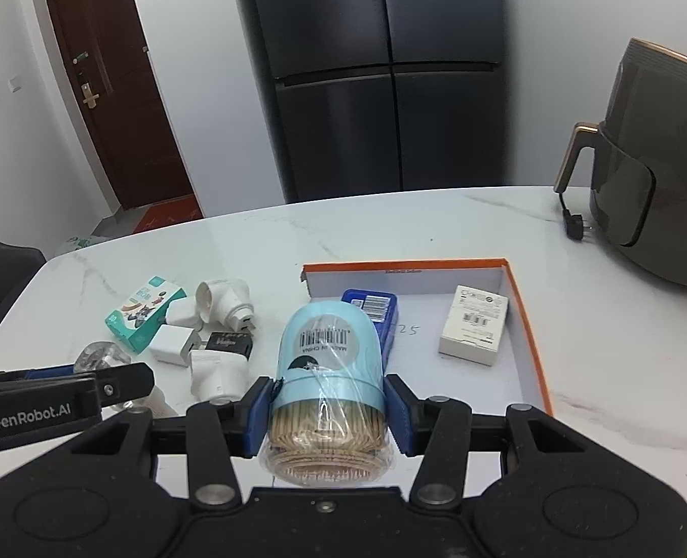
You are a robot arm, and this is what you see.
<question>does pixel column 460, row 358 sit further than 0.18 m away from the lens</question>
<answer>Yes.</answer>
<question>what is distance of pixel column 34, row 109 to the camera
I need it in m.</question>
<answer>About 1.520 m.</answer>
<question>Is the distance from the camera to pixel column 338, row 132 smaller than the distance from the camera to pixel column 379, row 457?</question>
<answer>No.</answer>
